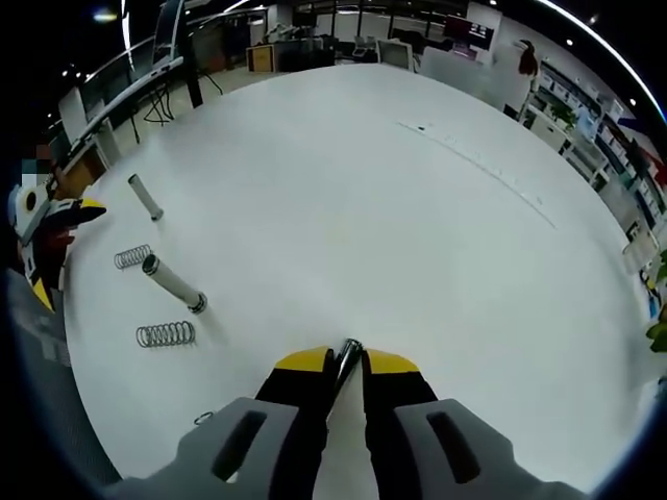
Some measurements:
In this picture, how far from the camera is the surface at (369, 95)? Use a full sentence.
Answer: Looking through the camera, the surface at (369, 95) is about 37.2 cm away.
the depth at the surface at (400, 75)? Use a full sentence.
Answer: The scene depth at the surface at (400, 75) is 56.4 cm.
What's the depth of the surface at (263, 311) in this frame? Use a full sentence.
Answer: The distance between the lens and the surface at (263, 311) is 13.5 cm.
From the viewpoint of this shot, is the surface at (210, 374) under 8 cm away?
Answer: No
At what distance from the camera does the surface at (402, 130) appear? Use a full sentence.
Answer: The distance between the lens and the surface at (402, 130) is 28.2 cm.
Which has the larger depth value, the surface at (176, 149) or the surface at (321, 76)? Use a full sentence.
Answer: From the camera's viewpoint, the farther of the surface at (176, 149) and the surface at (321, 76) is the surface at (321, 76).
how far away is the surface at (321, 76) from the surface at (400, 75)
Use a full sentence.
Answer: Measured in 3D, the distance from the surface at (400, 75) to the surface at (321, 76) is 30.8 cm.
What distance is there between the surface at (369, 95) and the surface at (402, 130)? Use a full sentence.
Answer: The estimated distance from the surface at (402, 130) to the surface at (369, 95) is 17.8 cm.
